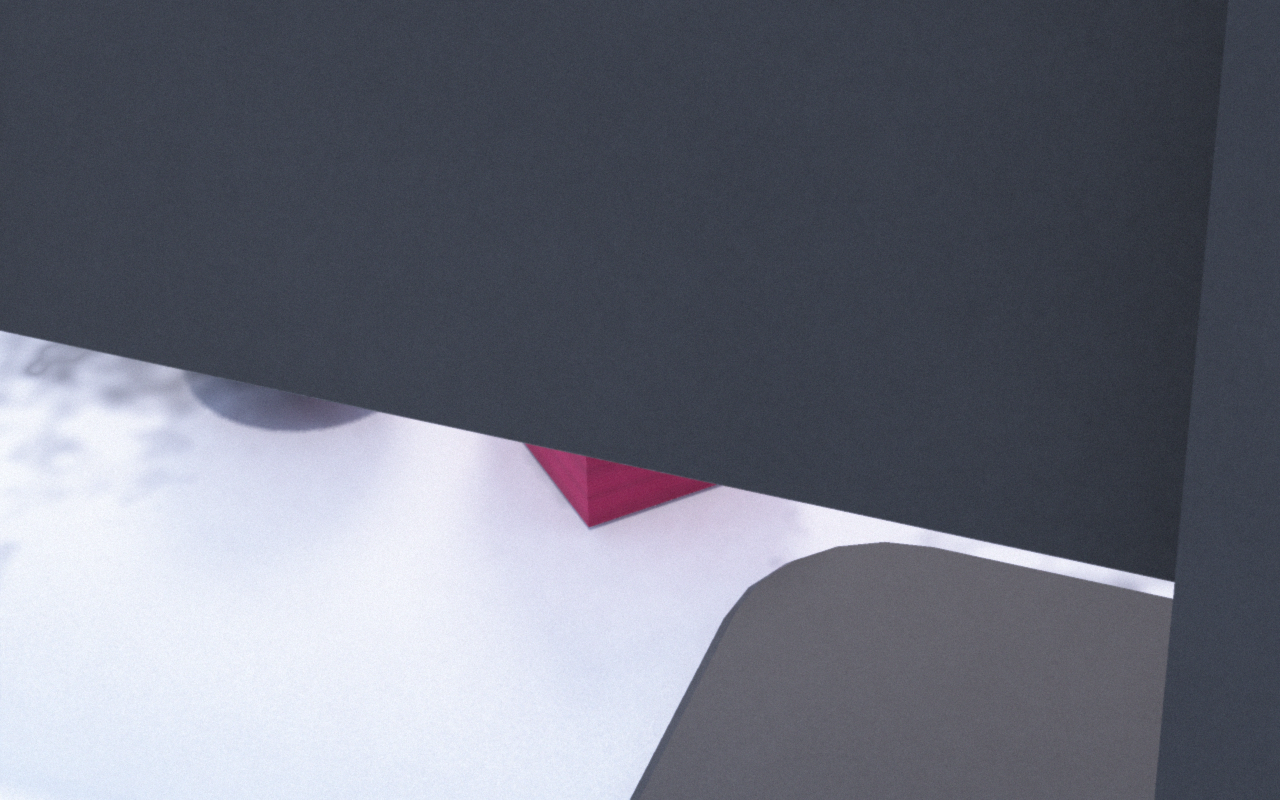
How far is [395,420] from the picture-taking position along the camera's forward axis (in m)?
0.589

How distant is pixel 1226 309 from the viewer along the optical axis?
360 mm

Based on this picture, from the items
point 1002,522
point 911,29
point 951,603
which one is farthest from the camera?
point 951,603

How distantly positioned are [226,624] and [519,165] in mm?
156

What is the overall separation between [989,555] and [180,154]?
0.176 metres

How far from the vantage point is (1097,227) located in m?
0.392

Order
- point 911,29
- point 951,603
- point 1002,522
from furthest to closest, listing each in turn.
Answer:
1. point 951,603
2. point 1002,522
3. point 911,29

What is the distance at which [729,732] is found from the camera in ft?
1.688

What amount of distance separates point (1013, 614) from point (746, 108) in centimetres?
15.5

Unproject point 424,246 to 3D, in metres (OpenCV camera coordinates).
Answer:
(-0.026, -0.018, 0.428)

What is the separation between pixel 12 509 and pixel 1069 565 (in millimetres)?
167

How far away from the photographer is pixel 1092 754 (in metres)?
0.509

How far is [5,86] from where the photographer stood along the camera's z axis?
0.436 meters

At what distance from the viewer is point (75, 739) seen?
0.531 m

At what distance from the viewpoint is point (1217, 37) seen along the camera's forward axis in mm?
373

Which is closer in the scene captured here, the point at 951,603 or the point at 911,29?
the point at 911,29

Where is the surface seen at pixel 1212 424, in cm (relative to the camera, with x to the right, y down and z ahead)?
(5.9, 0.3, 36.9)

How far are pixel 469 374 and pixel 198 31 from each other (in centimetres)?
5.3

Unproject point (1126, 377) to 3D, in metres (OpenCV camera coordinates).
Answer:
(0.054, -0.003, 0.403)

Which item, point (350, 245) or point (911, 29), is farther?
point (350, 245)

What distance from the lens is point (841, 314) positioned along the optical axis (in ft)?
1.351

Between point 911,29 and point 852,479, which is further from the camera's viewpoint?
point 852,479

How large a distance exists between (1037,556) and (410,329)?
0.155 meters
